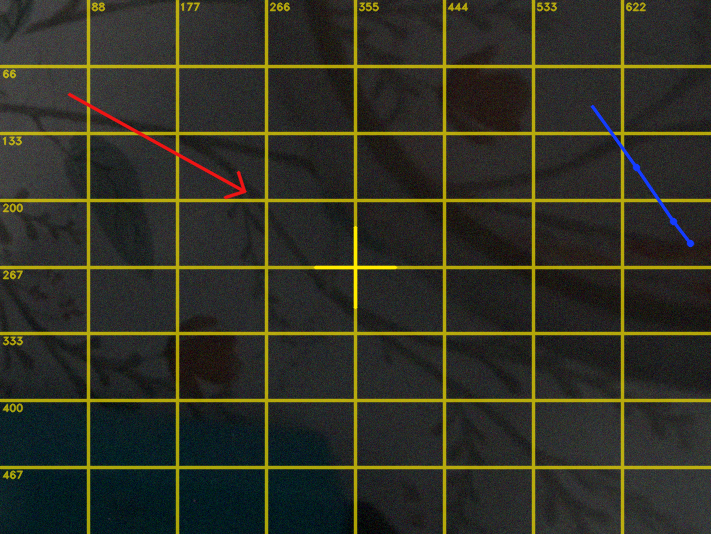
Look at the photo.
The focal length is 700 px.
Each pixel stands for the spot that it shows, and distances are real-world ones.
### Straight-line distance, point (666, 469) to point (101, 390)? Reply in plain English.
Somewhere around 79 millimeters.

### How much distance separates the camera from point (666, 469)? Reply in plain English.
Looks like 116 millimeters.

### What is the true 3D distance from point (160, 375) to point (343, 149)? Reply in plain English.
The distance is about 53 millimeters.

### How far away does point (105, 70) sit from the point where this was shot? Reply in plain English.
About 101 millimeters.

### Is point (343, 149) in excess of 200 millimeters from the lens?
No.

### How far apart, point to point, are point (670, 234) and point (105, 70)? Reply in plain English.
Somewhere around 78 millimeters.

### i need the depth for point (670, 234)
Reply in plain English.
Roughly 107 millimeters from the viewpoint.

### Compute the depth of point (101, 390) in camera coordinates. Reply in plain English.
It's roughly 113 millimeters from the lens.

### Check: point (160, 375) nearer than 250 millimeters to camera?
Yes.

